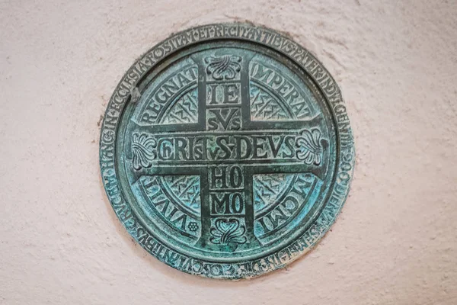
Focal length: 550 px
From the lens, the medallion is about 65.1 centimetres away.
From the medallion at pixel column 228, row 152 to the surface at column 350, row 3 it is 22.4 centimetres.
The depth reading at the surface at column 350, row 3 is 64.2 centimetres.
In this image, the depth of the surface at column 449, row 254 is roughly 63.7 centimetres.
